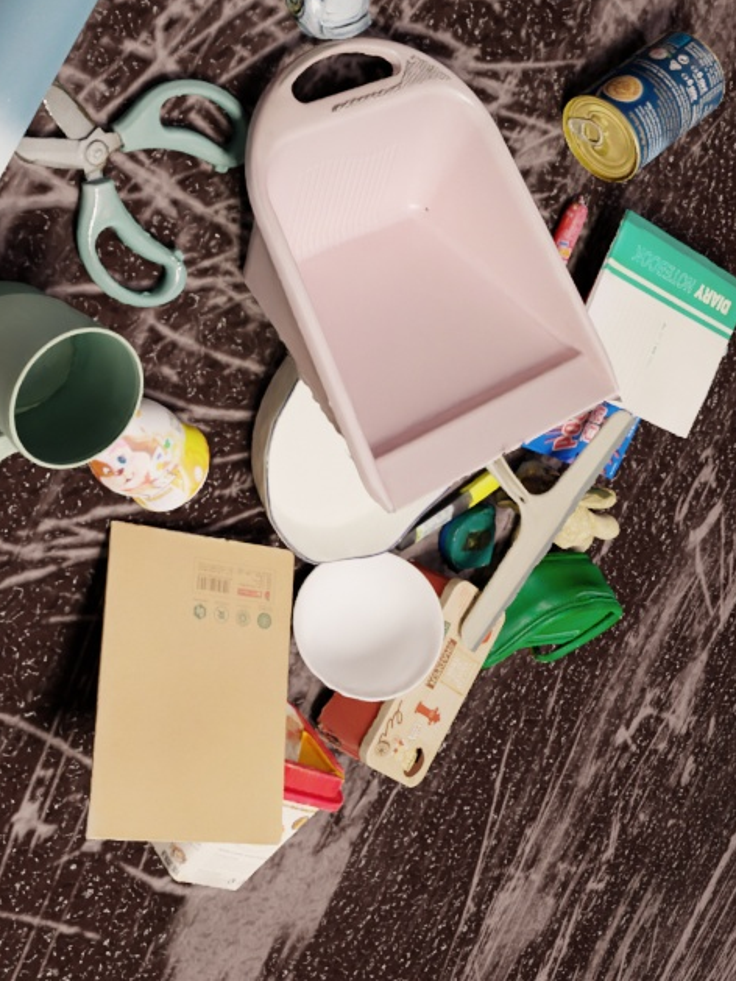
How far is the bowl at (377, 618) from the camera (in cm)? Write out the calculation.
Edges: (292, 627), (445, 627)
Real size ≈ 12.0 cm
Size in the image = 445 - 292 = 153 px
Focal length ≈ 1430 px
Depth = focal length * real size / size in the image = 1430 * 12.0 / 153 = 112.2 cm
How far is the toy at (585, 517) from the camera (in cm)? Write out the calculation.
Edges: (498, 493), (607, 543)
Real size ≈ 10.7 cm
Size in the image = sqrt((607 - 498)^2 + (543 - 493)^2) = 120 px
Depth = focal length * real size / size in the image = 1430 * 10.7 / 120 = 127.5 cm
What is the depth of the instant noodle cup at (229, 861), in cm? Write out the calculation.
Edges: (320, 736), (177, 882)
Real size ≈ 15.4 cm
Size in the image = sqrt((320 - 177)^2 + (882 - 736)^2) = 204 px
Depth = focal length * real size / size in the image = 1430 * 15.4 / 204 = 108.0 cm
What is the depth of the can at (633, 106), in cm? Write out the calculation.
Edges: (575, 157), (713, 52)
Real size ≈ 13.5 cm
Size in the image = sqrt((713 - 575)^2 + (157 - 52)^2) = 173 px
Depth = focal length * real size / size in the image = 1430 * 13.5 / 173 = 111.6 cm
